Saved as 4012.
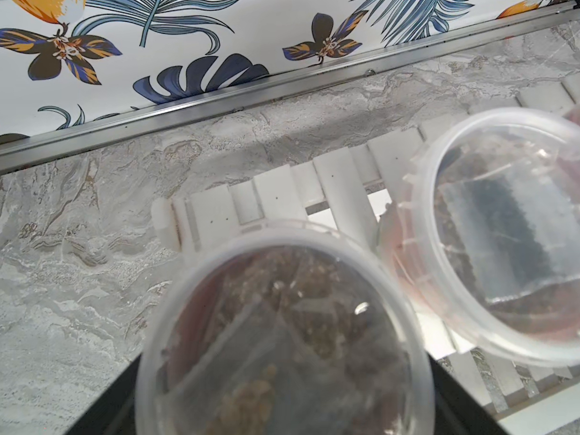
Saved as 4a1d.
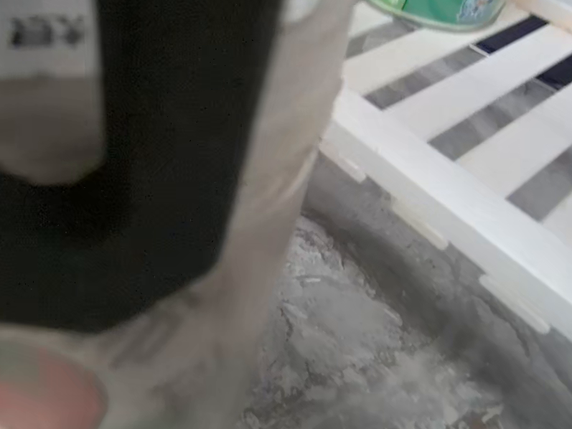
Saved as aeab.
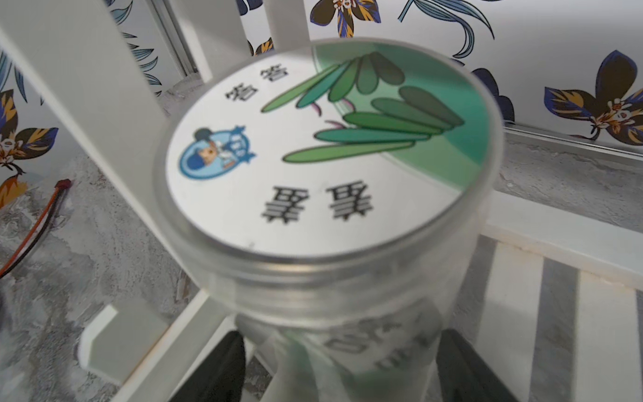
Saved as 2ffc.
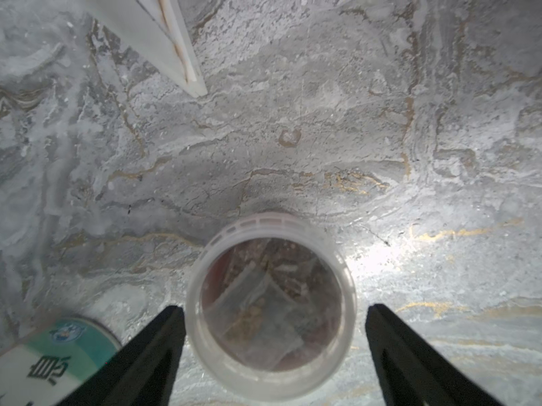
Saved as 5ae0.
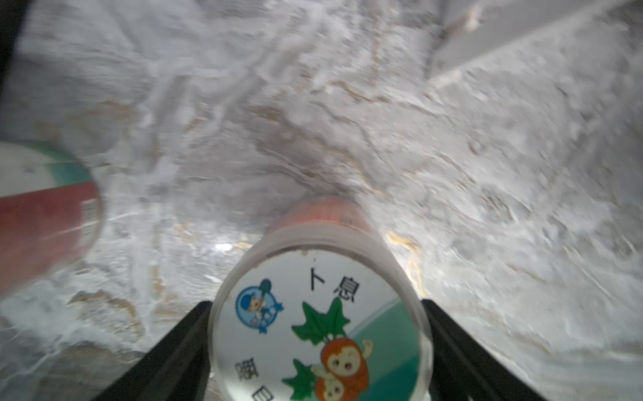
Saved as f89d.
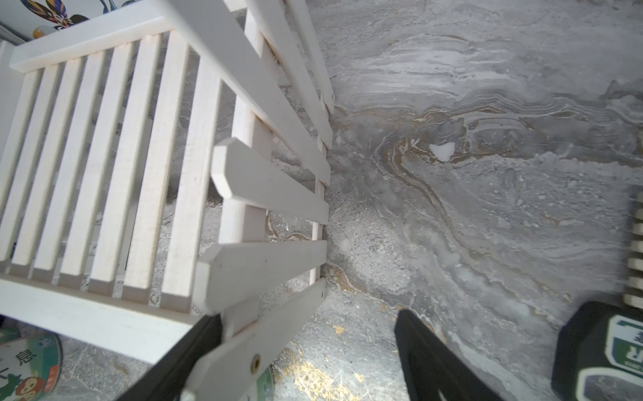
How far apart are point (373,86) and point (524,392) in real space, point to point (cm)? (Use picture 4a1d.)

19.3 cm

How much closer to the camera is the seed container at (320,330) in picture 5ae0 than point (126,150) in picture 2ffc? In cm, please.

7.5 cm

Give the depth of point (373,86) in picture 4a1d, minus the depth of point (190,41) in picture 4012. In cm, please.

-16.2 cm

